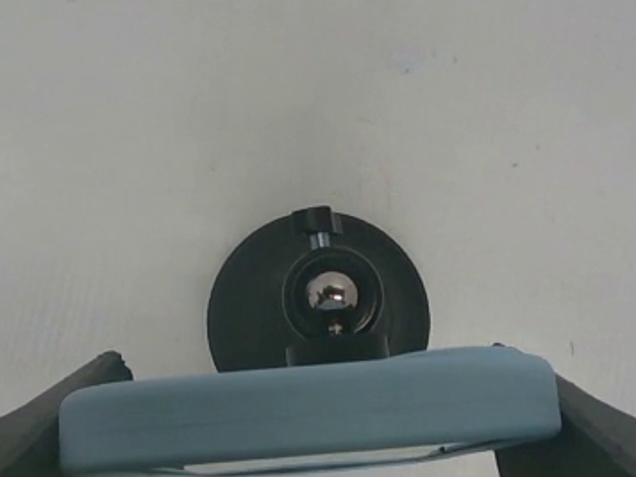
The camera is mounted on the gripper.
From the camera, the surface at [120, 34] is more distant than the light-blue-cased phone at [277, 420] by 28.4 centimeters.
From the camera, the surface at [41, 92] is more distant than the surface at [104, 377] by 24.5 centimeters.
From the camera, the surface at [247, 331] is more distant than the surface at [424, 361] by 23.9 centimeters.
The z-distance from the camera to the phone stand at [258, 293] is 34.3 centimeters.
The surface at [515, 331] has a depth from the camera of 36.2 centimeters.
